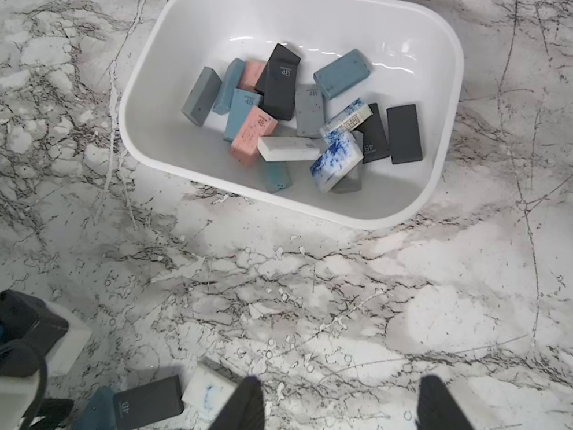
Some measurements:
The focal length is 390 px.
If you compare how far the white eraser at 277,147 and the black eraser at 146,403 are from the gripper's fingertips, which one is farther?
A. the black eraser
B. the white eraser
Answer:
A
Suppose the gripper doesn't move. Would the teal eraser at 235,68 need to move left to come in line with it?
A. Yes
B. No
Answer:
B
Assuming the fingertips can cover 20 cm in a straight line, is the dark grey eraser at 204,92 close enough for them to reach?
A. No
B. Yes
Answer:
A
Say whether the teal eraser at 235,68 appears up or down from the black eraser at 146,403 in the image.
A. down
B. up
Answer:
B
